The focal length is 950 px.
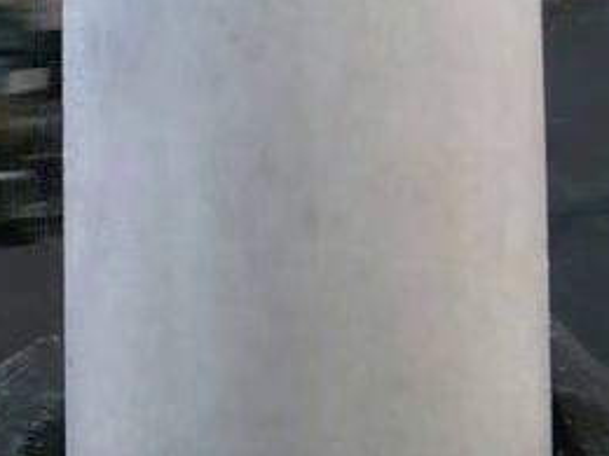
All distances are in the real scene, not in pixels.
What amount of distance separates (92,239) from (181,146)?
0.038 feet

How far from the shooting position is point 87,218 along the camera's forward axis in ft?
0.22

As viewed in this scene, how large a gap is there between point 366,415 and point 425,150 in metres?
0.02

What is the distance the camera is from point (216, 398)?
5.8cm

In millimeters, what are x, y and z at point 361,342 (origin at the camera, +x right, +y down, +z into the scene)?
(3, 7, 58)

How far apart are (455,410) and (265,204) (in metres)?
0.02

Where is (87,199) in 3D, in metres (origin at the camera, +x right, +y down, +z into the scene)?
(-0.016, -0.002, 0.067)

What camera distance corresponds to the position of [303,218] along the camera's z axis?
58 mm

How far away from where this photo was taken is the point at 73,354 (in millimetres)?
67

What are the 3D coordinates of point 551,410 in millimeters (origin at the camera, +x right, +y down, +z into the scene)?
(18, 14, 72)

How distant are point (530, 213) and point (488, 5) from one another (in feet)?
0.05

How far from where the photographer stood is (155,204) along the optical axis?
0.199ft

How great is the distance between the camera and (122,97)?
6.2 centimetres

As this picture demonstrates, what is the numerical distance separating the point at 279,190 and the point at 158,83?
0.035 ft

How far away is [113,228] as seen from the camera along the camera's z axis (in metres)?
0.06

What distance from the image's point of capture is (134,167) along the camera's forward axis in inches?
2.43

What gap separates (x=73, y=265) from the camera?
0.07 meters
